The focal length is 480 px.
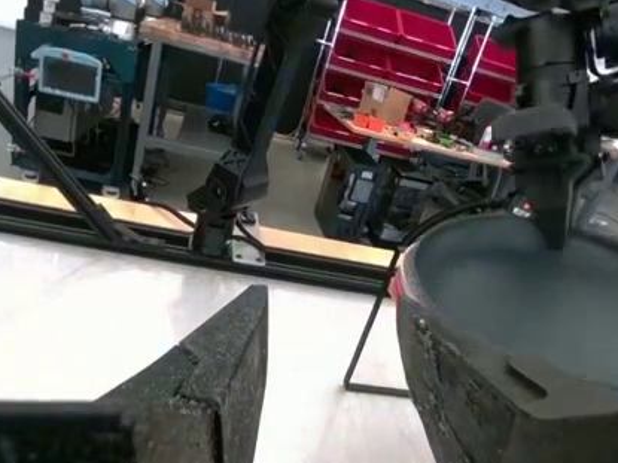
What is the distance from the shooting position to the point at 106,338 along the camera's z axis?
48.7 centimetres

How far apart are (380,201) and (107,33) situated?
1.697 m

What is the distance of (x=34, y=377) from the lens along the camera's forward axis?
418mm

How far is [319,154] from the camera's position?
13.687 feet

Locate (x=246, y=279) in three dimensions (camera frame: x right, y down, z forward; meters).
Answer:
(-0.087, 0.065, 0.664)

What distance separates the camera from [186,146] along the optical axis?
8.844ft

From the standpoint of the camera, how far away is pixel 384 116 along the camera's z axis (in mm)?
3077

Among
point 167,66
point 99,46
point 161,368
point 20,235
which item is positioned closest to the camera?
point 161,368

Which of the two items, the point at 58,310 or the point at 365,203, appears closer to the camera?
the point at 58,310

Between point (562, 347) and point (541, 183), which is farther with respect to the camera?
point (541, 183)

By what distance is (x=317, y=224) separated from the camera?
119.67 inches

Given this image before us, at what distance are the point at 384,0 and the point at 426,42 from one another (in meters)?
0.501

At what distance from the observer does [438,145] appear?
115.38 inches

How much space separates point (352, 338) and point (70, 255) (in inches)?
14.61

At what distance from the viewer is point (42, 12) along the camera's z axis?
2.143m

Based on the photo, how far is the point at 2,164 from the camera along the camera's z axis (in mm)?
2407

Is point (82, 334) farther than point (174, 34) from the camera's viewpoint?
No

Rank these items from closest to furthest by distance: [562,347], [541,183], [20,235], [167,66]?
[562,347] → [541,183] → [20,235] → [167,66]

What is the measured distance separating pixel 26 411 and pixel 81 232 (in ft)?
2.160

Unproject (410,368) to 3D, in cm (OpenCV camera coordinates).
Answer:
(2.0, 2.7, 9.7)

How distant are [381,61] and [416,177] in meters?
1.184

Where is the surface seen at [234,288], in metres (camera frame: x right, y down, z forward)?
(-0.100, 0.075, 0.638)

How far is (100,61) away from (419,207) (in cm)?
194.5
